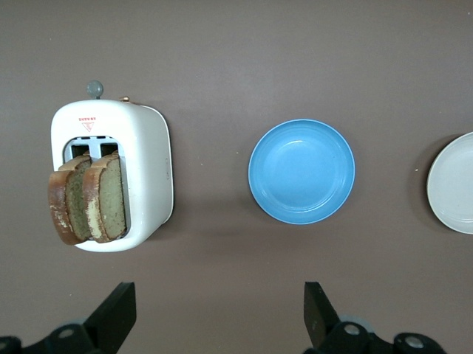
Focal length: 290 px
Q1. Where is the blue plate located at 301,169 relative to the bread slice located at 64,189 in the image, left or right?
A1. right

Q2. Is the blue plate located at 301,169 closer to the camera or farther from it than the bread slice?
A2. farther

